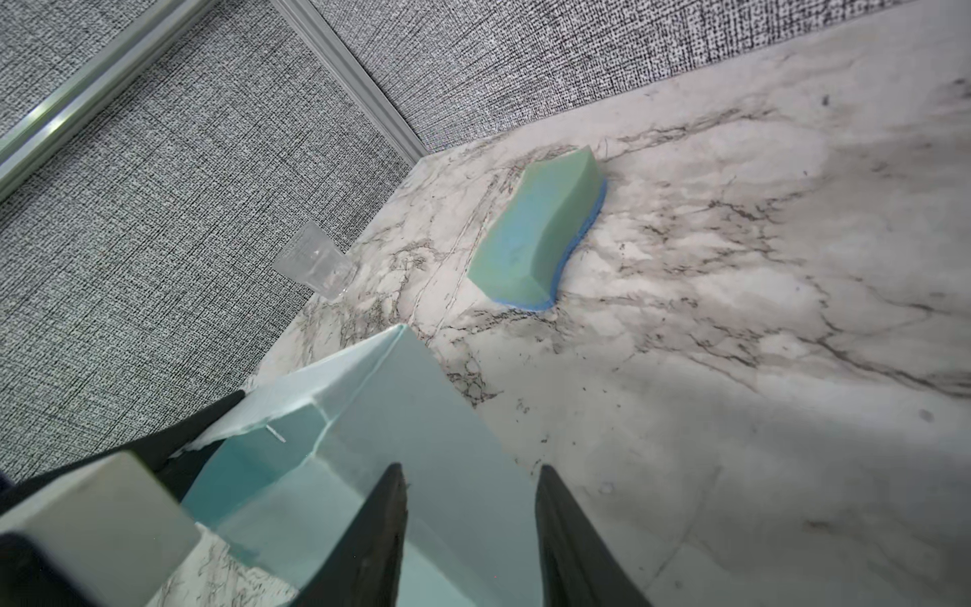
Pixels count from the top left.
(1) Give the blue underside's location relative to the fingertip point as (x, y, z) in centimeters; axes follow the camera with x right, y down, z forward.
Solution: (9.0, -10.6, 14.2)
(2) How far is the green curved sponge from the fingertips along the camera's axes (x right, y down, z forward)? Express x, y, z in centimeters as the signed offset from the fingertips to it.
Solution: (4.8, -9.2, 12.3)
